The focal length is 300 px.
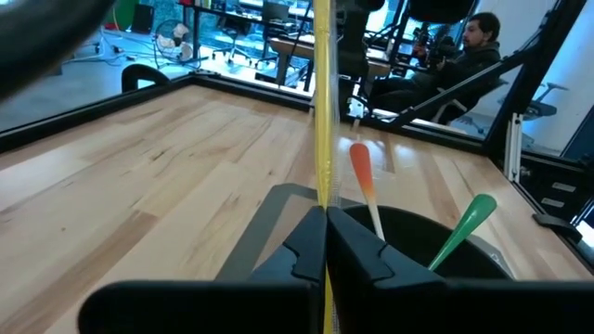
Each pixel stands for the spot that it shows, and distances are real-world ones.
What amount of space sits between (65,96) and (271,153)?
3.087m

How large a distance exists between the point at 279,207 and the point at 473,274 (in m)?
0.210

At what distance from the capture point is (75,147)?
1.298ft

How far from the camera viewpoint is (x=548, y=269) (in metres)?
0.355

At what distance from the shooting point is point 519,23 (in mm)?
3285

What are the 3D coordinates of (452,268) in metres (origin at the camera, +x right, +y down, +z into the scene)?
(0.126, 0.081, 0.245)

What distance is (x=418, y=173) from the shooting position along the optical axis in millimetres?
530

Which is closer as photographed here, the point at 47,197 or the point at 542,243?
the point at 47,197

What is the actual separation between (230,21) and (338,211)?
479.0 cm

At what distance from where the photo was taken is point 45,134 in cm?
40.3

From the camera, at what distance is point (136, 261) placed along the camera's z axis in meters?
0.259

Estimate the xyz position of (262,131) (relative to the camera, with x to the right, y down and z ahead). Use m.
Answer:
(-0.069, -0.073, 0.565)

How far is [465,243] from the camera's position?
242 mm

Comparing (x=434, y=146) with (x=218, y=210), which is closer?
(x=218, y=210)

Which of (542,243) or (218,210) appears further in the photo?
(542,243)

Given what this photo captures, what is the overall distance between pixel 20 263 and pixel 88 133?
0.251 meters

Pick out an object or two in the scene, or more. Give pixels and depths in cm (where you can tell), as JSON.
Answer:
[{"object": "orange-handled utensil", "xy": [361, 181]}, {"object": "green-handled utensil", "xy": [469, 223], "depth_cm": 24.6}, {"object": "person", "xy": [469, 46]}]

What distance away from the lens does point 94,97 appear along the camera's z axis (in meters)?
2.787
